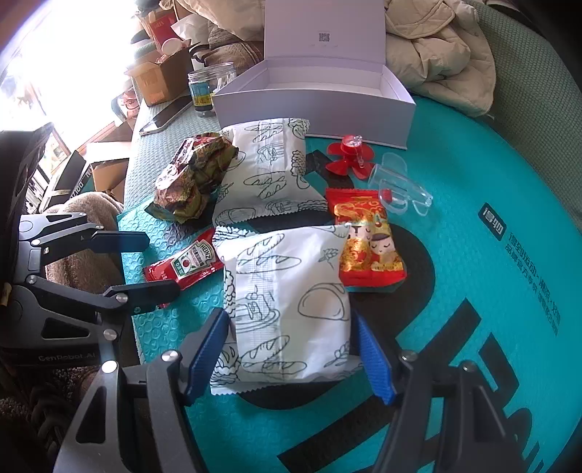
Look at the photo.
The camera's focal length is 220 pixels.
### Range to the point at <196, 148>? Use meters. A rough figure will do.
The depth is 0.14 meters.

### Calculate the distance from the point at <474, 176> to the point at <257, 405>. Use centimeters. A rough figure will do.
Around 32 centimeters.

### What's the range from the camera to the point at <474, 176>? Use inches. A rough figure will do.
The camera is 8 inches from the point at <474, 176>.

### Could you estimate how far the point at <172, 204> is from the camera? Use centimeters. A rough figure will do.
Roughly 14 centimeters.

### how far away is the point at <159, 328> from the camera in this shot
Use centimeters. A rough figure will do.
Looks like 14 centimeters.

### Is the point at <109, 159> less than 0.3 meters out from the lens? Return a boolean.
False

